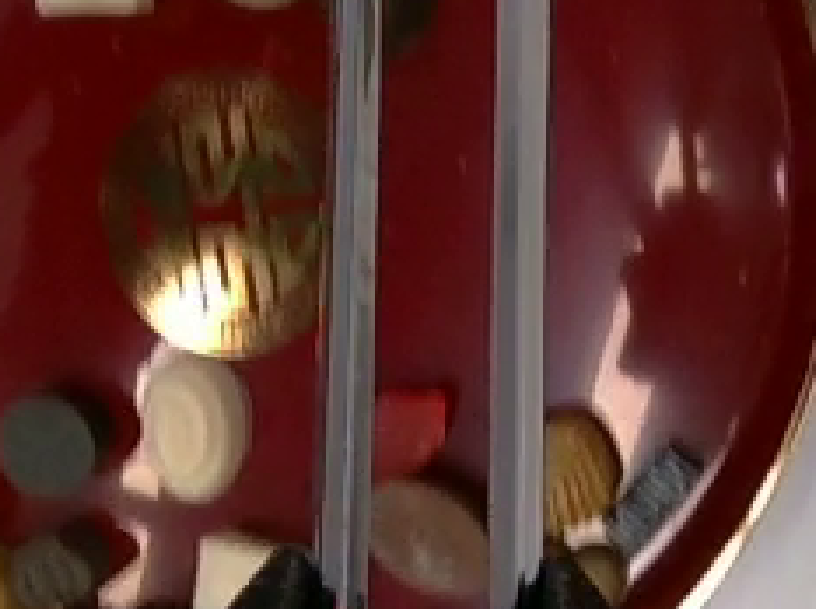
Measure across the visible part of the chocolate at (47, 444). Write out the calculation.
Real size ≈ 2.7 cm
Edge pixels: (47, 393), (47, 495)
Size in pixels = 495 − 393 = 102 px
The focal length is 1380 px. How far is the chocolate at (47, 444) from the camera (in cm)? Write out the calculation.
Depth = focal length × real size ÷ size in pixels = 1380 × 2.7 ÷ 102 = 36.5 cm
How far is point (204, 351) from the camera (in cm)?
35.4
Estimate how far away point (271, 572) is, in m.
0.133
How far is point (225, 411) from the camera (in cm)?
34.7
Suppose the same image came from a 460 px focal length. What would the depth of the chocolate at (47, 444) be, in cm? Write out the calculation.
Depth = focal length × real size ÷ size in pixels = 460 × 2.7 ÷ 102 = 12.2 cm
